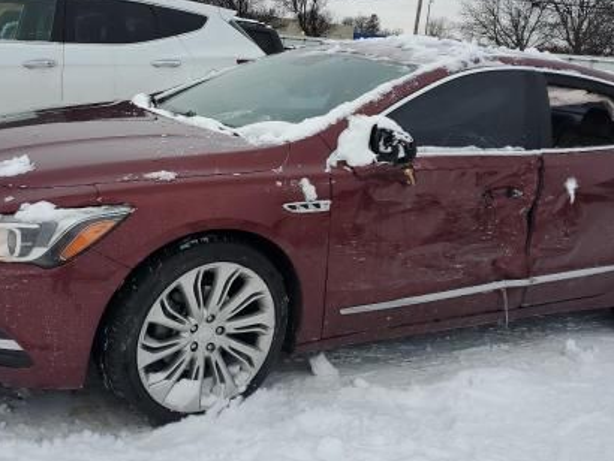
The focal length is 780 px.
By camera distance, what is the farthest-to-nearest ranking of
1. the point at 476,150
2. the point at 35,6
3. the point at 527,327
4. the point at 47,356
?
the point at 35,6
the point at 527,327
the point at 476,150
the point at 47,356

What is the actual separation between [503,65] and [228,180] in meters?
1.67

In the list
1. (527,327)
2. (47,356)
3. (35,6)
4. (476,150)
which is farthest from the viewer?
(35,6)

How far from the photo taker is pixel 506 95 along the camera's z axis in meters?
3.79

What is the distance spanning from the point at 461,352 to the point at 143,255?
6.30ft

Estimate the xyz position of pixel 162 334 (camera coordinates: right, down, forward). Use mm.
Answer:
(-532, 383, 2871)

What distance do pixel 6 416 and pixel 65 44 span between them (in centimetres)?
408

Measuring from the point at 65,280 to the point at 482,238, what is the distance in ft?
6.16

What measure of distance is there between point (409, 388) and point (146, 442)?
1.20 metres

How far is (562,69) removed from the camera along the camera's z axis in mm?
4020

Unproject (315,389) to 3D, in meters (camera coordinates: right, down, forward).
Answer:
(0.04, 0.69, 3.37)

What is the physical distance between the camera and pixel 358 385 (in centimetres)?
340

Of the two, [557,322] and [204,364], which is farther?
[557,322]

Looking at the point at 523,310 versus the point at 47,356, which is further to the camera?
the point at 523,310

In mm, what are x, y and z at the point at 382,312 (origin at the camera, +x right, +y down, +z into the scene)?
(328, 354, 3383)

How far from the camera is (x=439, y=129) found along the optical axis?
11.5 ft

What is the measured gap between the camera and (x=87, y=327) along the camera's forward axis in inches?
106

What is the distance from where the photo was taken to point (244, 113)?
11.8 ft

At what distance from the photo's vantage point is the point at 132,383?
2.80 m

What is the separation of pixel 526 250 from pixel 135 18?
4.26 m

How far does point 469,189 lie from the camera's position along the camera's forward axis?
3482 mm

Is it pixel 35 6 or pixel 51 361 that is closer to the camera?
pixel 51 361

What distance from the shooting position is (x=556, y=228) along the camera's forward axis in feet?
12.5
